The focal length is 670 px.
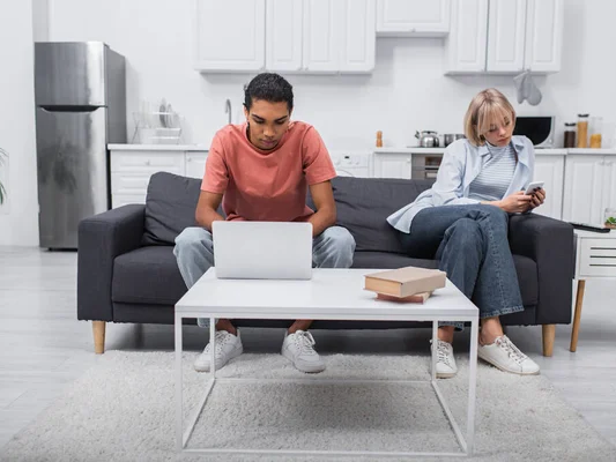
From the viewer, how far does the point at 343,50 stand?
4.84 m

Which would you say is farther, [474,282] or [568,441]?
[474,282]

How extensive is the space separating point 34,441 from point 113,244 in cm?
85

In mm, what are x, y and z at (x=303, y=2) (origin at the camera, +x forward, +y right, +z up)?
(4754, -33, 1611)

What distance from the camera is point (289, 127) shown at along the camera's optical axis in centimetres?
227

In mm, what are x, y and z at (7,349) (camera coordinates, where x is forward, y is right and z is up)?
(2472, -1101, -434)

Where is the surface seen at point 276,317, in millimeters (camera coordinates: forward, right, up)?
(1469, -68, -188)

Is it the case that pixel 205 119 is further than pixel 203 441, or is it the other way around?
pixel 205 119

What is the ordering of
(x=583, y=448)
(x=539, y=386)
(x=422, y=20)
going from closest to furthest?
1. (x=583, y=448)
2. (x=539, y=386)
3. (x=422, y=20)

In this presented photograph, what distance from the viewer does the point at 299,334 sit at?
89.8 inches

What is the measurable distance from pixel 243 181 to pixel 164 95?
3.26 meters

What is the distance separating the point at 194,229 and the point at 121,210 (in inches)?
18.0

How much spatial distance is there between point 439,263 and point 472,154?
504mm

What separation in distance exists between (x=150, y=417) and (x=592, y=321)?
6.68ft

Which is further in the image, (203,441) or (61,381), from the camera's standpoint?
(61,381)

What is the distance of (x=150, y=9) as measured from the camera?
5171mm

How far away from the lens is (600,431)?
1.76 metres

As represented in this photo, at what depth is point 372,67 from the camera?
191 inches

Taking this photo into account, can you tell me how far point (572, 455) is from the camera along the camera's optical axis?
1.59 m

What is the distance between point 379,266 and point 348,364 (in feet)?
1.22

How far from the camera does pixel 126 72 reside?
17.2 ft

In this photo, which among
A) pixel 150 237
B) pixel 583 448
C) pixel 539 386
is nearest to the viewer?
pixel 583 448

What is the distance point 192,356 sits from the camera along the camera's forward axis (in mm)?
2362
